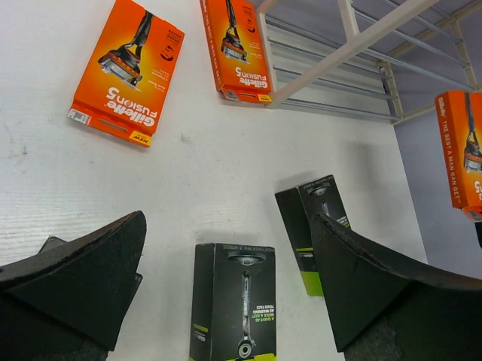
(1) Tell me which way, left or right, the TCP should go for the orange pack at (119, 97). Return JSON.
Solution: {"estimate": "left"}
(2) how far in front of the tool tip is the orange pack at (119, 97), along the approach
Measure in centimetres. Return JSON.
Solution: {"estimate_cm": 23.0}
